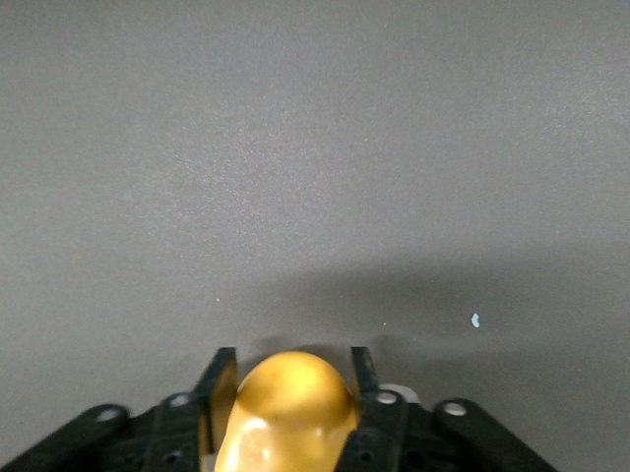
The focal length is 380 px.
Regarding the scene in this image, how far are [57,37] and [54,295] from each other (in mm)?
130

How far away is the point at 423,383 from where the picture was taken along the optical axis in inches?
7.30

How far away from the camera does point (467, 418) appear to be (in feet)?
0.340

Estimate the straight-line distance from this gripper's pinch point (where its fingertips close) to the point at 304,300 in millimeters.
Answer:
40

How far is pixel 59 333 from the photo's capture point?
19.2cm

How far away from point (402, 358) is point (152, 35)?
0.202m

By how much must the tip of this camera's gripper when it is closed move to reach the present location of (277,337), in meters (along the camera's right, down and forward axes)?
(-0.010, -0.014, 0.024)

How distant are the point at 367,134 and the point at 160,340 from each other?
145mm

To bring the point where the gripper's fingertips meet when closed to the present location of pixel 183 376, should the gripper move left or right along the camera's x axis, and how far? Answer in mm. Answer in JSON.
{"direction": "left", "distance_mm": 57}

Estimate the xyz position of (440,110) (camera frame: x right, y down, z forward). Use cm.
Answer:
(5.9, -6.3, 18.3)

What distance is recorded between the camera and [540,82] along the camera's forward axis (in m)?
0.181

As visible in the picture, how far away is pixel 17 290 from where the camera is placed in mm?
193

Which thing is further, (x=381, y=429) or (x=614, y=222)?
(x=614, y=222)

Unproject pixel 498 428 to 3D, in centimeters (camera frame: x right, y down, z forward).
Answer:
(4.8, 5.0, 10.0)

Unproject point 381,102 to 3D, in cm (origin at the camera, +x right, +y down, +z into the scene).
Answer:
(3.1, -6.7, 18.5)

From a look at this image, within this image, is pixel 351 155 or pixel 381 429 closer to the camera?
pixel 381 429

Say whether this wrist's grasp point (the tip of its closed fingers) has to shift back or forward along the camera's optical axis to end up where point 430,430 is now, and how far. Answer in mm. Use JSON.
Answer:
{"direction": "back", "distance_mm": 55}

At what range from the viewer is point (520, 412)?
184 millimetres

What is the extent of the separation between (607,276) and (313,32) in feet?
0.606

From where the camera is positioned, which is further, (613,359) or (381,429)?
(613,359)

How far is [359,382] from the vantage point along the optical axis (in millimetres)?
131

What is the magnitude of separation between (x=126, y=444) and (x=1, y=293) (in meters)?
0.142

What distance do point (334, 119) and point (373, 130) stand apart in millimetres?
20

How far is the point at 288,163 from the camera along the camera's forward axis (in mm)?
187

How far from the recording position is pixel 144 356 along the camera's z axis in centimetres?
19.0
